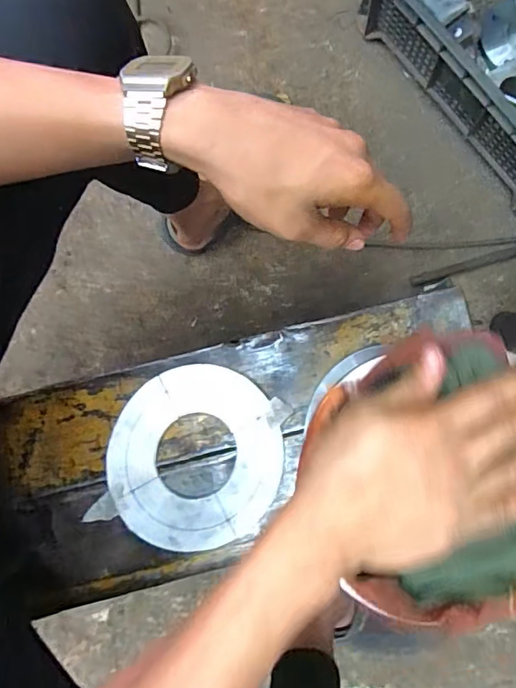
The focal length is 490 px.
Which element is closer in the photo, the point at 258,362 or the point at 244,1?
the point at 258,362

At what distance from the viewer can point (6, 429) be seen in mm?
538

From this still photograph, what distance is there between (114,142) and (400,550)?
0.267 metres

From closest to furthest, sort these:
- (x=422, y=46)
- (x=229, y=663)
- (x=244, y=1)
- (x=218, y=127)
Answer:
(x=218, y=127) < (x=229, y=663) < (x=422, y=46) < (x=244, y=1)

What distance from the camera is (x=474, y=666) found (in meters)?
0.776

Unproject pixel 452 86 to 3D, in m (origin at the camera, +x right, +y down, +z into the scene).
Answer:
(0.311, -0.414, 0.697)

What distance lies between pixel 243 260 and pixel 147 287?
16.0 cm

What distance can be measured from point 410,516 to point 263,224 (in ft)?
0.579

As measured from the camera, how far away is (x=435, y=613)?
306 mm

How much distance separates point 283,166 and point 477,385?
17.8 centimetres

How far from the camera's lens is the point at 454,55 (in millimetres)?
613

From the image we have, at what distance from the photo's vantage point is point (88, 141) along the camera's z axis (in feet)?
0.819

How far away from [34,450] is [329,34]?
0.768m

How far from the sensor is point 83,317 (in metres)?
0.840

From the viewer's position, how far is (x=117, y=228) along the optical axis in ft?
2.731

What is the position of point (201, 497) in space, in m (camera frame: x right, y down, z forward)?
(-0.046, 0.134, 0.506)

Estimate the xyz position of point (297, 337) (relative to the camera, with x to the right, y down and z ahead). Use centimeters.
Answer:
(4.2, -1.2, 49.6)

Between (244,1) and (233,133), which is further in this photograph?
(244,1)

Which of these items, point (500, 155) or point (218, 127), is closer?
point (218, 127)

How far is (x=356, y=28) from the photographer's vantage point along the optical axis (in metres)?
0.773

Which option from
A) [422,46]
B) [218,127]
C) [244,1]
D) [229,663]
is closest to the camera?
[218,127]

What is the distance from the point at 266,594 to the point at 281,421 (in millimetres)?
221

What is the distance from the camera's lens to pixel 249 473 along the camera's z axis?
500mm
